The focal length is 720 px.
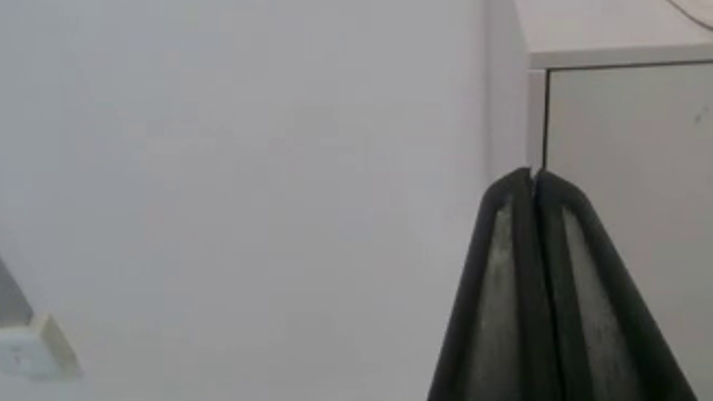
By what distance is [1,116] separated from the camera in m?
0.781

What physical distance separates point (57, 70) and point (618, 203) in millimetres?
563

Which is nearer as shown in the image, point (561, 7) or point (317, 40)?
point (561, 7)

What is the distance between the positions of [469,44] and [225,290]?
1.425 feet

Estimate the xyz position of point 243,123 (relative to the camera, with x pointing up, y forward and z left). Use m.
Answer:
(0.079, 0.767, 0.113)

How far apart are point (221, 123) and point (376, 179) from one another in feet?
0.560

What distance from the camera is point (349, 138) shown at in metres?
0.767

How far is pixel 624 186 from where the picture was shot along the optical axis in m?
0.416

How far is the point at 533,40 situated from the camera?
0.376 metres

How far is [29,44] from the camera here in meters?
0.733

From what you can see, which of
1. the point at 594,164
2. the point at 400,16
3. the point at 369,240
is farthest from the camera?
the point at 369,240

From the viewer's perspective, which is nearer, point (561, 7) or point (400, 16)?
point (561, 7)

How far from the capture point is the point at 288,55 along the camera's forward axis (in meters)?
0.719

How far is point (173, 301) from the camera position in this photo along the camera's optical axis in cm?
92.6

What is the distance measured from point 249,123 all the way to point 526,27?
0.427 m

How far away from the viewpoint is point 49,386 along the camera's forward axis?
103.6cm

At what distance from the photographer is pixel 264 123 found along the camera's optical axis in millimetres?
765

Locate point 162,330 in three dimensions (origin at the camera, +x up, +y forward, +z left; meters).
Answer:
(-0.167, 0.957, 0.243)

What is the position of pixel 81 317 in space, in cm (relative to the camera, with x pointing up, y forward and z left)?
(-14.7, 94.9, 33.6)

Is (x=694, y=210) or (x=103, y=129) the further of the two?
(x=103, y=129)

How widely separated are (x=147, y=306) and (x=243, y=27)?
1.319 feet

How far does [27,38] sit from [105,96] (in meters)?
0.083

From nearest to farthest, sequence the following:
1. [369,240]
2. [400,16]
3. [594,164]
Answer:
1. [594,164]
2. [400,16]
3. [369,240]
